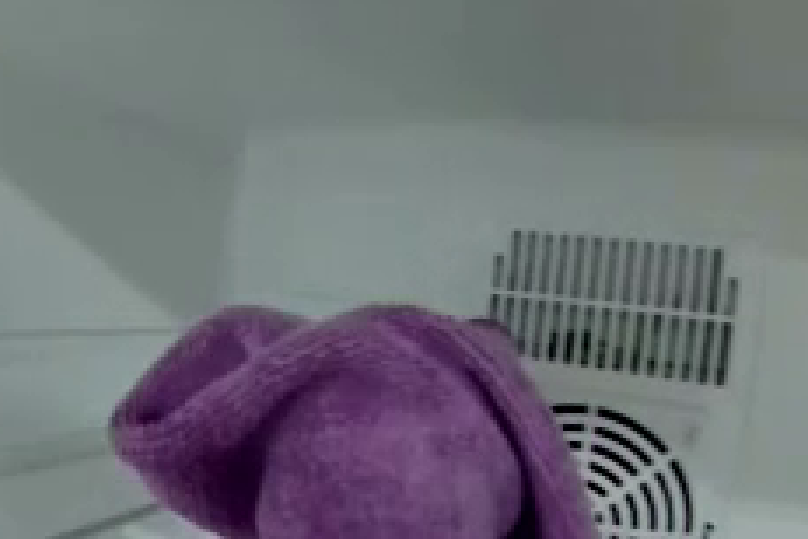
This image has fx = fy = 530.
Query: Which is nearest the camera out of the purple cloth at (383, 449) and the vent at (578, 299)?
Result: The purple cloth is the nearer one.
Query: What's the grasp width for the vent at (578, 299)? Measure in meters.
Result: Looks like 0.045 meters.
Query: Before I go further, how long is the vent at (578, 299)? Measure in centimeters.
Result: 8.4 centimeters, roughly.
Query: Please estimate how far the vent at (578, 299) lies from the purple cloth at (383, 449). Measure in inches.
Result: Best guess: 4.6 inches.
